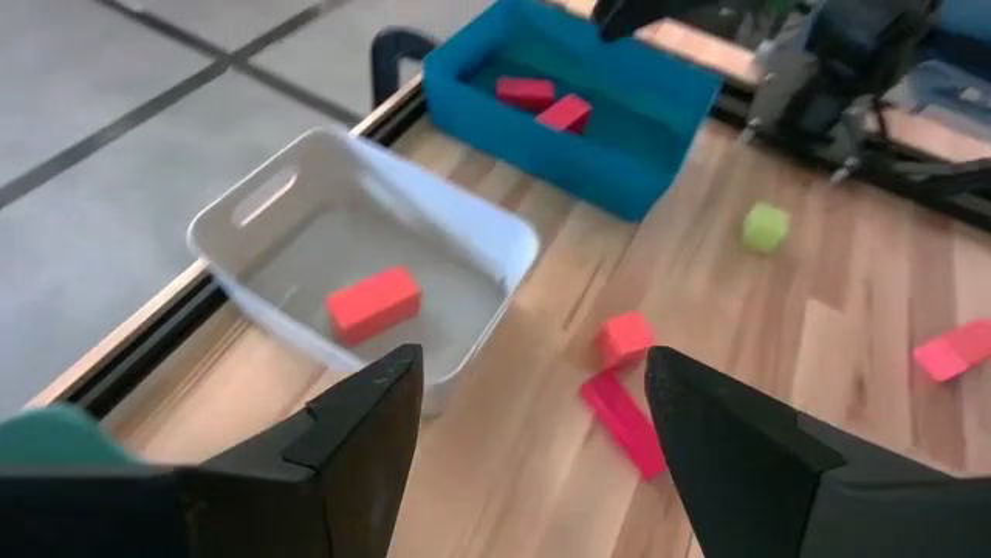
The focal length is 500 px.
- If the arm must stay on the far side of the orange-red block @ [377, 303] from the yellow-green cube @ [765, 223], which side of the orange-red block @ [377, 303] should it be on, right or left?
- Left.
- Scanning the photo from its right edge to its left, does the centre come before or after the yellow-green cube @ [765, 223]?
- After.
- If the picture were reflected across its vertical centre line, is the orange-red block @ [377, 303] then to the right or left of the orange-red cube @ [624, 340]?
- Right.
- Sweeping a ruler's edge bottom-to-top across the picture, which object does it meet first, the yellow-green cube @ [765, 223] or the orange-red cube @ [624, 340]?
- The orange-red cube.
